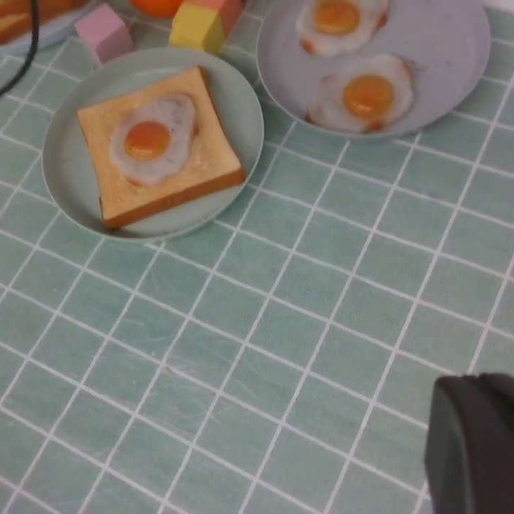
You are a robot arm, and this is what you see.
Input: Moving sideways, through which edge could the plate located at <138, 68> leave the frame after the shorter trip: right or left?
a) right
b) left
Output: b) left
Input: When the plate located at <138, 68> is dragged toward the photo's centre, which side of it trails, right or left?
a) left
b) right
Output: a) left
